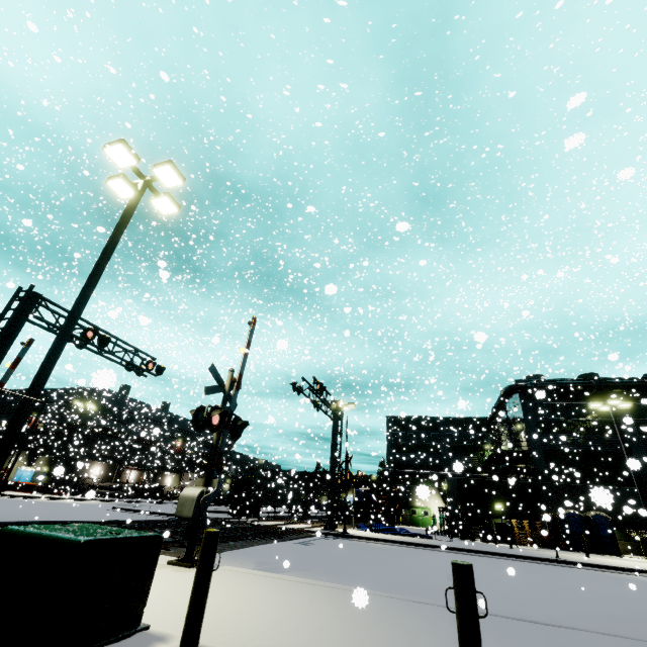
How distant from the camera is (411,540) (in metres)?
21.2

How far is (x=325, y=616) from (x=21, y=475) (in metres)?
60.6

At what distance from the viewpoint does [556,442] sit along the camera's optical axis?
103 feet

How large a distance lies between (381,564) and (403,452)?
131 ft

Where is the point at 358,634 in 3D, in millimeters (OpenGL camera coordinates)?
(499, -4444, -4625)

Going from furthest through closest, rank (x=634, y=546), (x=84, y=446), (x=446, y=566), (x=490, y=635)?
(x=84, y=446) → (x=634, y=546) → (x=446, y=566) → (x=490, y=635)

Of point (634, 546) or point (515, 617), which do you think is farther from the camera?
point (634, 546)

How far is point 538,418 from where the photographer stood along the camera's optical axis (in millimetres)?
32812

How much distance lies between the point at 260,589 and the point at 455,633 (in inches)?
143

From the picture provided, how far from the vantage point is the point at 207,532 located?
4.19m

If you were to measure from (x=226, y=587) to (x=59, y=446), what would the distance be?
5765 cm

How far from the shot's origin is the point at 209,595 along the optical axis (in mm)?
5754

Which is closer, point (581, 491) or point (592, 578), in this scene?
point (592, 578)

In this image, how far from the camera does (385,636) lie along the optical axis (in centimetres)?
465

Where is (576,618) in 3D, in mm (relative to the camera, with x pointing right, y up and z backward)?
(5957, -6932, -7609)

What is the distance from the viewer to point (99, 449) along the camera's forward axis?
50000 mm

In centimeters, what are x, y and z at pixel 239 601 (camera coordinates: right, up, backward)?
(-147, -484, -564)

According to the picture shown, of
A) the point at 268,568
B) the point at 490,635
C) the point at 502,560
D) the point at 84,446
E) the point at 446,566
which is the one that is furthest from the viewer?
the point at 84,446

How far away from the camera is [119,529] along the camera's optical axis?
455 cm

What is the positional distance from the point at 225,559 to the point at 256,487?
29490 mm

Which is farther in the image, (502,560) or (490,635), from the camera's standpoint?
(502,560)

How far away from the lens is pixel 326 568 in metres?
10.8

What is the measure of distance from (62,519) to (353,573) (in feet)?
56.3
